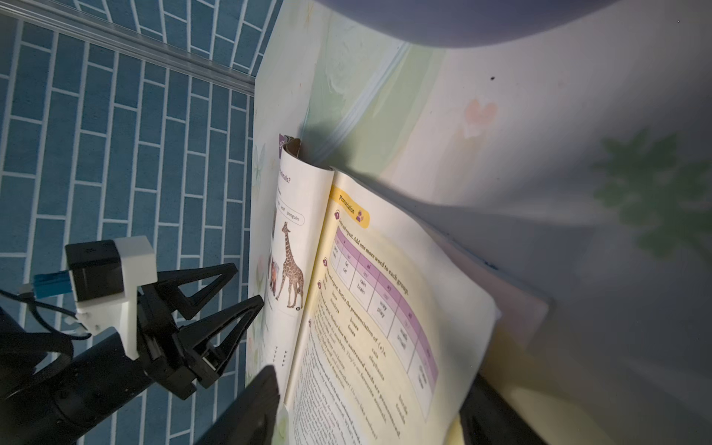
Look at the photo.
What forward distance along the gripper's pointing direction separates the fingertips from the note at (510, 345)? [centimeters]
0.7 cm.
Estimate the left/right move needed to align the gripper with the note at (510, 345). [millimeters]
59 mm to the right.
